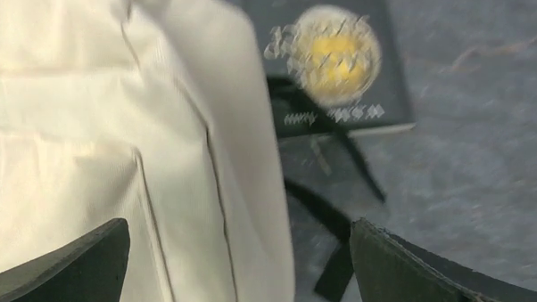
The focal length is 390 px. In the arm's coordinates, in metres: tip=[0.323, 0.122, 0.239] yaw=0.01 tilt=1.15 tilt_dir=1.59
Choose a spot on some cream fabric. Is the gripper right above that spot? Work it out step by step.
Cream fabric: pixel (115, 124)
Going straight down, the gripper lands at: (240, 235)
Offset right in the picture ~ -0.055 m
Offset up in the picture ~ 0.045 m
Picture right, in the arm's axes = (cos(yaw), sin(yaw)) = (cos(0.01), sin(0.01)) = (1.000, 0.010)
Picture up, in the arm's axes = (-sin(yaw), cos(yaw)) = (-0.010, 1.000)
Move = offset right * picture right + offset up * picture up = -0.055 * (1.000, 0.010) + 0.045 * (-0.010, 1.000) = (-0.055, 0.044) m
New position = tip + move = (0.323, 0.122) + (-0.055, 0.044) = (0.268, 0.166) m
Length of the move = sqrt((-0.055)**2 + 0.044**2) = 0.070 m
Lined up (within 0.02 m)? 0.070 >= 0.02, so no
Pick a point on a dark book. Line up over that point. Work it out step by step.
Dark book: pixel (315, 6)
Going straight down, the gripper lands at: (240, 235)
Offset right in the picture ~ 0.075 m
Offset up in the picture ~ 0.259 m
Picture right, in the arm's axes = (cos(yaw), sin(yaw)) = (cos(0.01), sin(0.01)) = (1.000, 0.010)
Picture up, in the arm's axes = (-sin(yaw), cos(yaw)) = (-0.010, 1.000)
Move = offset right * picture right + offset up * picture up = 0.075 * (1.000, 0.010) + 0.259 * (-0.010, 1.000) = (0.072, 0.260) m
New position = tip + move = (0.323, 0.122) + (0.072, 0.260) = (0.395, 0.382) m
Length of the move = sqrt(0.072**2 + 0.260**2) = 0.270 m
Lined up before moving (within 0.02 m)? 0.270 >= 0.02, so no
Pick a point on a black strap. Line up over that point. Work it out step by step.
Black strap: pixel (285, 91)
Going straight down, the gripper lands at: (240, 235)
Offset right in the picture ~ 0.042 m
Offset up in the picture ~ 0.164 m
Picture right, in the arm's axes = (cos(yaw), sin(yaw)) = (cos(0.01), sin(0.01)) = (1.000, 0.010)
Picture up, in the arm's axes = (-sin(yaw), cos(yaw)) = (-0.010, 1.000)
Move = offset right * picture right + offset up * picture up = 0.042 * (1.000, 0.010) + 0.164 * (-0.010, 1.000) = (0.040, 0.164) m
New position = tip + move = (0.323, 0.122) + (0.040, 0.164) = (0.363, 0.286) m
Length of the move = sqrt(0.040**2 + 0.164**2) = 0.169 m
Lined up before moving (within 0.02 m)? 0.169 >= 0.02, so no
